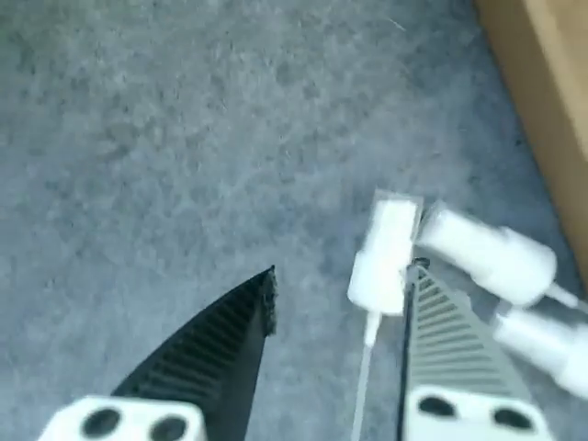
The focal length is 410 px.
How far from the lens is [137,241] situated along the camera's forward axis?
0.178 m

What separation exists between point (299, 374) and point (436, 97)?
0.123 m

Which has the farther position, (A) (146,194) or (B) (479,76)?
(A) (146,194)

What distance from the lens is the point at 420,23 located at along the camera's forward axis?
0.470 ft

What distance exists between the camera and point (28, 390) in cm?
20.5

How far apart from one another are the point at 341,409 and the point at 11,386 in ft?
0.536

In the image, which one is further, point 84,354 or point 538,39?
point 84,354

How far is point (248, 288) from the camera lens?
12.3cm

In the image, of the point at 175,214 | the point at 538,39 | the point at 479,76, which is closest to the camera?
the point at 538,39

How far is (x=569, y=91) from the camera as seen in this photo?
0.104 meters

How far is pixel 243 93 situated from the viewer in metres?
0.158

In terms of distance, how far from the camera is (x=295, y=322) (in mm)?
173

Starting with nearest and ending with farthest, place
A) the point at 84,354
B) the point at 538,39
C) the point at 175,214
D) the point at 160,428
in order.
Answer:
1. the point at 160,428
2. the point at 538,39
3. the point at 175,214
4. the point at 84,354

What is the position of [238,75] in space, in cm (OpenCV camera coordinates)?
(-2.1, -5.4, 15.7)

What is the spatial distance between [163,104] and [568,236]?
15.8 centimetres

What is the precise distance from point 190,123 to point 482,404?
0.447ft

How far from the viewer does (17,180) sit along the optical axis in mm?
182

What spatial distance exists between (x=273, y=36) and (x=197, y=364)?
11.7 cm

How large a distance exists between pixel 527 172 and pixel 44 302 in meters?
0.210

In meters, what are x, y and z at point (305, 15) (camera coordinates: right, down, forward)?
(0.004, -0.073, 0.149)

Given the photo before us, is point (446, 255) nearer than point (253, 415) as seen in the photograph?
Yes

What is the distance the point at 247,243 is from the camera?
0.555 ft

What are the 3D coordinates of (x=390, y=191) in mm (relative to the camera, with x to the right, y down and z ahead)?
(36, -10, 156)
